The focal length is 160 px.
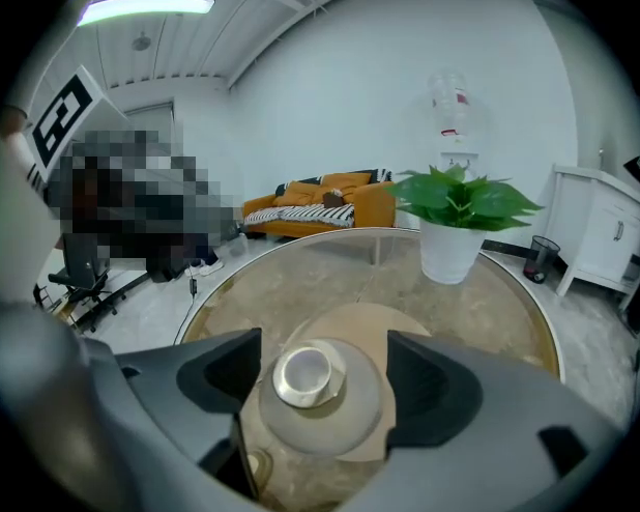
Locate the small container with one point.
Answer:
(306,375)

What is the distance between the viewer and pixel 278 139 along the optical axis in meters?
1.89

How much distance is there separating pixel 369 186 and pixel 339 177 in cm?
60.0

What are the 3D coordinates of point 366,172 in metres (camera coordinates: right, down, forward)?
(0.453, -0.820, 1.403)

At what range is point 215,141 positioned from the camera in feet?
6.66

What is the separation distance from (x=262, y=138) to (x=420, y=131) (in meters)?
2.20

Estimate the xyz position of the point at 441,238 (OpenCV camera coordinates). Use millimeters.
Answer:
(177, -25, 194)

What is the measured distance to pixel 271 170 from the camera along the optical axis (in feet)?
7.37

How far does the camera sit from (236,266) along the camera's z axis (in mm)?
1551

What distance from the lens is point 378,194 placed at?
1.04 m

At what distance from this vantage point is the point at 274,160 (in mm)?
2108

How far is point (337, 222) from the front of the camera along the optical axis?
1.07 meters

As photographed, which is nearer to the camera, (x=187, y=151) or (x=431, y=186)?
(x=431, y=186)

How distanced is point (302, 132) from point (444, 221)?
6.907ft

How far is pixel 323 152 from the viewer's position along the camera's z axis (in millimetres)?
1618

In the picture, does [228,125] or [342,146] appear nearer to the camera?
[342,146]

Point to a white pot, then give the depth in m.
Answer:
(448, 251), 0.196 m

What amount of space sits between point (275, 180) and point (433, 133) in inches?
84.48
